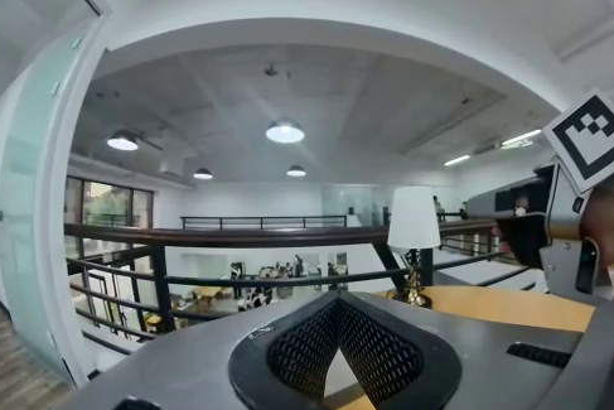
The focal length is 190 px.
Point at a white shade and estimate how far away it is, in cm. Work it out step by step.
Location: (414, 221)
Edge pixels: (391, 217), (436, 217)
Size in pixels = 436 − 391 = 45 px
Physical size ≈ 13.1 cm
Distance = focal length × physical size ÷ size in pixels = 190 × 13.1 ÷ 45 = 55.3 cm
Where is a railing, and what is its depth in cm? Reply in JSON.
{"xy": [330, 220], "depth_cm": 576.2}
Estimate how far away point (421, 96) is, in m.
3.463
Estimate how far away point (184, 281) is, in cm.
70.4
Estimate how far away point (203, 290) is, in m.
4.723
